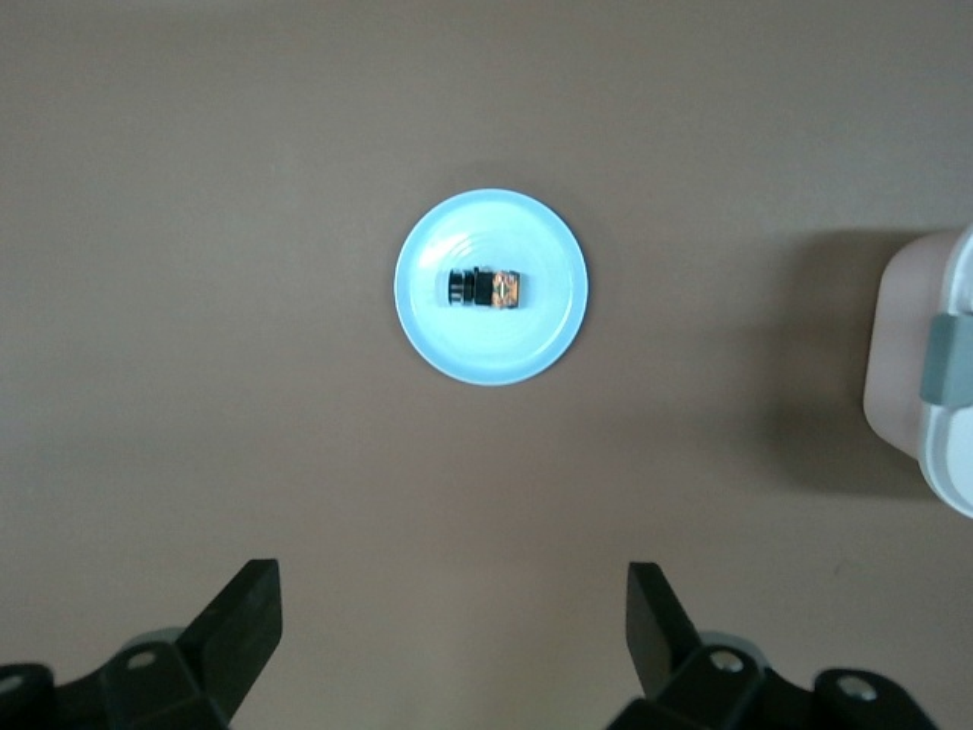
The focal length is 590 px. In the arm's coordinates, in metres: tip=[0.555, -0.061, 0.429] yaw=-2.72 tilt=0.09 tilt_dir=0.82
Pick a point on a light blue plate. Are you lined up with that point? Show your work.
Light blue plate: pixel (488, 228)
Going straight down, the gripper lands at: (516, 382)
Gap right in the image ~ -0.025 m
Gap up in the image ~ 0.147 m
Image right, in the arm's axes = (cos(yaw), sin(yaw)) = (cos(-2.72), sin(-2.72)) = (-0.912, -0.409)
Image up, in the arm's axes = (-sin(yaw), cos(yaw)) = (0.409, -0.912)
Move = gap right * image right + gap up * image up = -0.025 * (-0.912, -0.409) + 0.147 * (0.409, -0.912) = (0.083, -0.124) m
New position = tip + move = (0.555, -0.061) + (0.083, -0.124) = (0.638, -0.185) m
Length of the move = sqrt(0.083**2 + (-0.124)**2) = 0.149 m
Lined up (within 0.02 m)? 0.149 >= 0.02, so no
